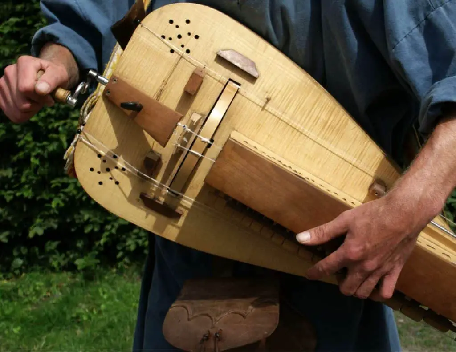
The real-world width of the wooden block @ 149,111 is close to 3.9 centimetres.
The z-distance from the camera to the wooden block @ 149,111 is 108.9 centimetres.
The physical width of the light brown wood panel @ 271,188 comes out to 6.3 centimetres.
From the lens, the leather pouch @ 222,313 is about 107.5 centimetres away.
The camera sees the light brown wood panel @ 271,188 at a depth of 101.7 centimetres.
